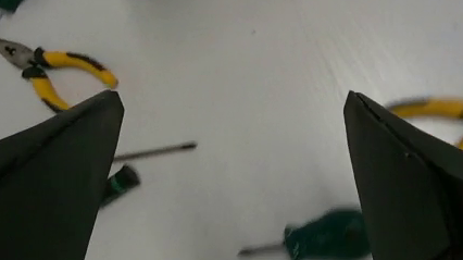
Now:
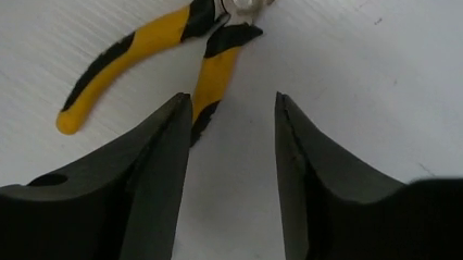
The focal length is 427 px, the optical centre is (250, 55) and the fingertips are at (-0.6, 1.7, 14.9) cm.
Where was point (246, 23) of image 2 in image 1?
out of view
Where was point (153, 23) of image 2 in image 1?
[444, 99]
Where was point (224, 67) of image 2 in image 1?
out of view
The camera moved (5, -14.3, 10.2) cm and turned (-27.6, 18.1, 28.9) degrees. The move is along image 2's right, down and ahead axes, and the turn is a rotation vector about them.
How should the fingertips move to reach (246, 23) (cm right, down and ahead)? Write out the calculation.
In image 1: out of view, so can't triangulate
Estimated depth ~ 19.1 cm
Right of the camera = (x - centre x) * depth / focal length = (246 - 250) * 19.1 / 427 = -0.2 cm
Down from the camera = (y - centre y) * depth / focal length = (23 - 55) * 19.1 / 427 = -1.4 cm
From the fingertips = (right, down, depth) - fingertips = (-0.2, -1.4, 19.1) - (-0.6, 1.7, 14.9) = (0.4, -3.1, 4.2) cm
Between the fingers? no
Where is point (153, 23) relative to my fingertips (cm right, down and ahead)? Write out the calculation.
In image 1: (444, 99)
Lens distortion: small
With the camera's turn undone = (444, 99) rotated by (27.6, -18.1, -28.9) degrees = (257, -174)
Parallax in y = -174 - 23 = -197 px
Pixels from centre = -174 - 55 = -229 px
Depth = (focal length * move down - pixels from centre * move ahead) / parallax = (427 * (-14.3) - (-229) * 10.2) / (-197) = (-6106.1 - (-2335.8)) / (-197) = -3770.3 / (-197) = 19.1 cm
Right of the camera = (x - centre x) * depth / focal length = (153 - 250) * 19.1 / 427 = -4.3 cm
Down from the camera = (y - centre y) * depth / focal length = (23 - 55) * 19.1 / 427 = -1.4 cm
From the fingertips = (right, down, depth) - fingertips = (-4.3, -1.4, 19.1) - (-0.6, 1.7, 14.9) = (-3.7, -3.1, 4.2) cm
Between the fingers? no
